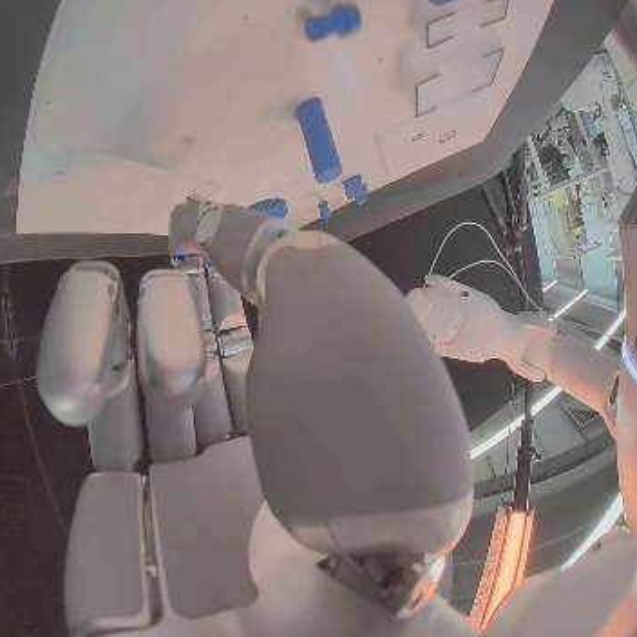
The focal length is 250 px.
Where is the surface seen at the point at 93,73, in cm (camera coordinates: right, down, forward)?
(-8.8, -8.0, 4.9)

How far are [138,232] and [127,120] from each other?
142mm

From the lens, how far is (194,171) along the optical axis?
15.1 centimetres

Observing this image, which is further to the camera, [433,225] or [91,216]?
[433,225]

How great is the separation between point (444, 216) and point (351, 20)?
71.1 centimetres

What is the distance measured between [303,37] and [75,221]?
0.198 meters

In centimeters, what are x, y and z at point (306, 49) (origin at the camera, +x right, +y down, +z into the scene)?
(-0.1, -10.8, 9.3)

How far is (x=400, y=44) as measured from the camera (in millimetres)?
104

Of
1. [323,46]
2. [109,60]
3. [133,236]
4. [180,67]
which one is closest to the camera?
[109,60]

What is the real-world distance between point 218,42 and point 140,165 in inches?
3.45

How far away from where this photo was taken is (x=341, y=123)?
16.5cm

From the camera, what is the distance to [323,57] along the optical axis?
10.1 centimetres

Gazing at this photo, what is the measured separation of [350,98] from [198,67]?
103 mm

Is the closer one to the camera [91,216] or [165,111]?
[165,111]

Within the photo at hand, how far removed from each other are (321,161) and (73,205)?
0.176 metres

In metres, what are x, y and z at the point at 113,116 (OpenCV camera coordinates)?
(-0.098, -0.079, 0.074)

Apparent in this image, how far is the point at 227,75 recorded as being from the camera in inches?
3.53

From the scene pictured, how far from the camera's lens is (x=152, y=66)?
0.065 metres

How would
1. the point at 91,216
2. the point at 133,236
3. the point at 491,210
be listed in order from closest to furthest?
the point at 91,216 < the point at 133,236 < the point at 491,210

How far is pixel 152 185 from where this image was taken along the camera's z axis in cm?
14.2

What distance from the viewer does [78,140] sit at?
0.232ft

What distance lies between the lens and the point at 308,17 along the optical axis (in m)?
0.076
